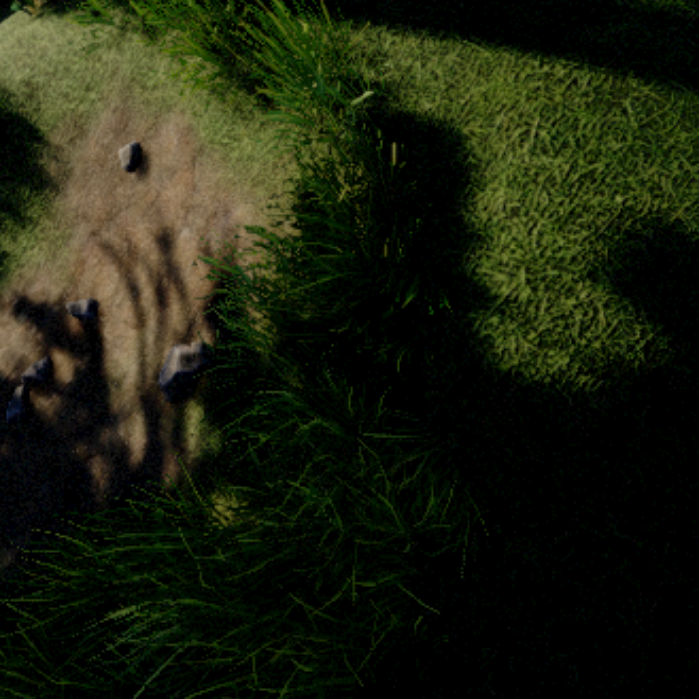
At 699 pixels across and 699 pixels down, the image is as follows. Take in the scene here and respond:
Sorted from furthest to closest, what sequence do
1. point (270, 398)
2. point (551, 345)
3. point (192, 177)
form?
point (192, 177), point (270, 398), point (551, 345)

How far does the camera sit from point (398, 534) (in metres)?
3.02

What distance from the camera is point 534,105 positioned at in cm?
326

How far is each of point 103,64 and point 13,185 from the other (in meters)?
1.31

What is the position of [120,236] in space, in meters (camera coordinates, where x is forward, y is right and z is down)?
(4.74, -1.67, -0.82)

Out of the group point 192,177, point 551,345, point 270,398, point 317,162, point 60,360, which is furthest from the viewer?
point 60,360

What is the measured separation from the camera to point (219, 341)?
12.0 feet

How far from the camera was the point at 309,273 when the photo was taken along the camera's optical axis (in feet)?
11.4

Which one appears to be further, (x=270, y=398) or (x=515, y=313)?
(x=270, y=398)

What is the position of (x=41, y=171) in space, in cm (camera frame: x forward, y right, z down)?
(514, -251, -144)

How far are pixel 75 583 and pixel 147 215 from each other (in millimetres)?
2351

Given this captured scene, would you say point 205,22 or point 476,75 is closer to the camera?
point 476,75

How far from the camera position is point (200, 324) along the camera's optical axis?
4081mm

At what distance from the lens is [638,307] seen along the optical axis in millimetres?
2991

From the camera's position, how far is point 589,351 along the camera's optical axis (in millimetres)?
3011

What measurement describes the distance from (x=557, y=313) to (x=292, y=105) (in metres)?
1.79

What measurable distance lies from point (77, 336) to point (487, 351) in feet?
10.1

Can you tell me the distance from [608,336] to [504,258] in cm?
54

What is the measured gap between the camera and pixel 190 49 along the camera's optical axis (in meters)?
4.07

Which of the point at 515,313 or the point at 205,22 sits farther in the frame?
the point at 205,22

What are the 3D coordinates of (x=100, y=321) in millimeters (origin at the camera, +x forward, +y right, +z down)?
(4743, -1791, -199)

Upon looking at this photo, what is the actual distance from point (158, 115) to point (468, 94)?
230cm

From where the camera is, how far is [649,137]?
3.09 metres
